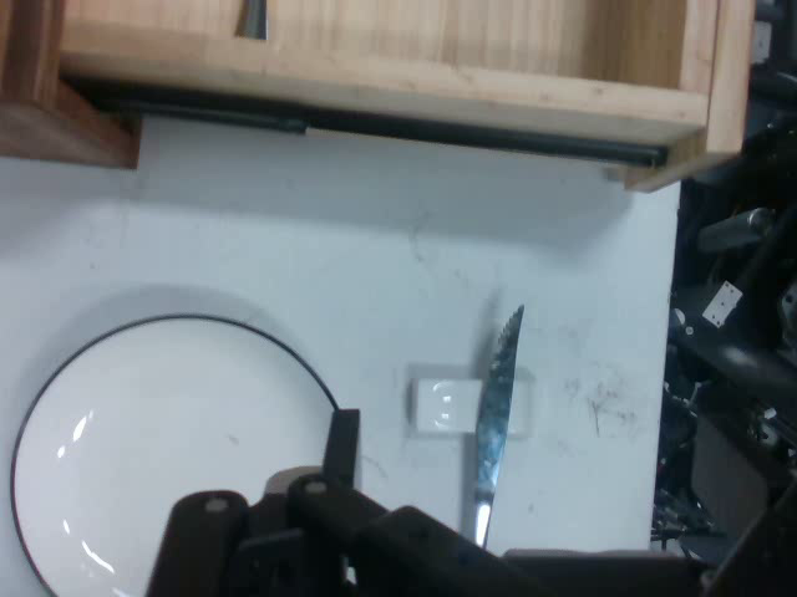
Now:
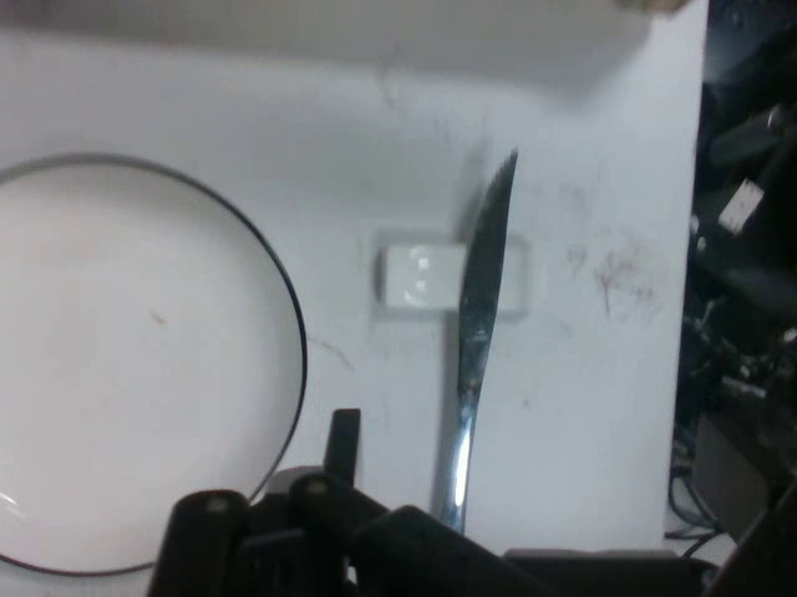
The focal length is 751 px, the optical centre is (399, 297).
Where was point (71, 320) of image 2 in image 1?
[161, 439]
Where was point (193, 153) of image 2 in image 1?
[261, 301]
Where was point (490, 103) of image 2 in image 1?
[501, 260]
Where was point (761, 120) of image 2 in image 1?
[742, 219]
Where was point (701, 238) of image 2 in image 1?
[689, 327]
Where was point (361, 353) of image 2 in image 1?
[395, 466]
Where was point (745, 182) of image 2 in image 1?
[725, 284]
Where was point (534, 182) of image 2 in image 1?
[537, 324]
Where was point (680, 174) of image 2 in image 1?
[657, 318]
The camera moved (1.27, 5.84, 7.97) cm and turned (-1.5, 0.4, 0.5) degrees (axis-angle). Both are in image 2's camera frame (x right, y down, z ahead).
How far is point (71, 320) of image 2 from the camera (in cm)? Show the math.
Same point in image 1: (161, 439)
Lens distortion: small
Corrected for the turn = (161, 439) rotated by (1.5, -0.4, -0.5) degrees = (157, 421)
Shift in y = 421 − 320 = 101 px
Pixels from centre = 421 − 297 = 124 px
Depth = (focal length × move down − pixels from centre × move ahead) / shift = (751 × 5.84 − 124 × 7.97) / 101 = (4385.84 − 988.28) / 101 = 3397.56 / 101 = 33.6 cm
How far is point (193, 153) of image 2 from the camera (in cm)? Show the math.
Same point in image 1: (261, 301)
Lens distortion: small
Corrected for the turn = (261, 301) rotated by (1.5, -0.4, -0.5) degrees = (256, 283)
Shift in y = 283 − 153 = 130 px
Pixels from centre = 283 − 297 = -14 px
Depth = (focal length × move down − pixels from centre × move ahead) / shift = (751 × 5.84 − (-14) × 7.97) / 130 = (4385.84 − (-111.58)) / 130 = 4497.42 / 130 = 34.6 cm
